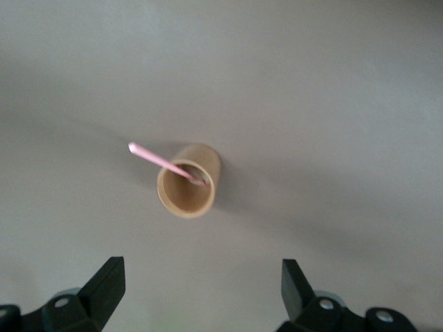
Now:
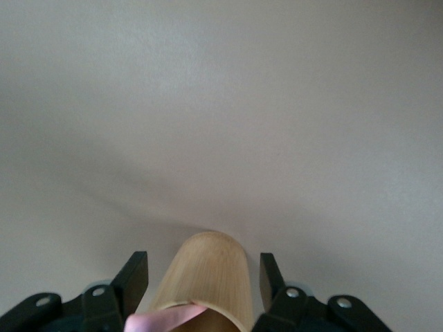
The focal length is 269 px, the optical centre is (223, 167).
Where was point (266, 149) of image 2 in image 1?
[214, 87]
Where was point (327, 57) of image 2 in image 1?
[238, 20]
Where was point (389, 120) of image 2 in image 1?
[285, 52]
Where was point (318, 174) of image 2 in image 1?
[249, 95]
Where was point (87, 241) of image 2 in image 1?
[124, 166]
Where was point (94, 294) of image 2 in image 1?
on the gripper
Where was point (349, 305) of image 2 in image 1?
on the gripper
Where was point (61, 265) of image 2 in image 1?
[113, 183]
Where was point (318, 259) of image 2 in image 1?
[260, 147]
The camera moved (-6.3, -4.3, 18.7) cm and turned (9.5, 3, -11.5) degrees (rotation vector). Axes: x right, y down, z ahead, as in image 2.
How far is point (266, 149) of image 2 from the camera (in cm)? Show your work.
Match in image 1: (214, 87)
Lens distortion: small
Corrected for the turn = (214, 87) rotated by (-9.5, -3, 11.5) degrees = (212, 132)
Disparity in x = 212 − 266 = -54 px
Pixels from centre = 212 − 223 = -11 px
Depth = (focal length × move right − pixels from centre × move ahead) ÷ disparity = (269 × (-6.3) − (-11) × 18.7) ÷ (-54) = (-1694.7 − (-205.7)) ÷ (-54) = -1489 ÷ (-54) = 27.6 cm
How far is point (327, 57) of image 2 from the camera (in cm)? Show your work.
Match in image 1: (238, 20)
Lens distortion: small
Corrected for the turn = (238, 20) rotated by (-9.5, -3, 11.5) degrees = (246, 78)
Disparity in x = 246 − 327 = -81 px
Pixels from centre = 246 − 223 = 23 px
Depth = (focal length × move right − pixels from centre × move ahead) ÷ disparity = (269 × (-6.3) − 23 × 18.7) ÷ (-81) = (-1694.7 − 430.1) ÷ (-81) = -2124.8 ÷ (-81) = 26.2 cm
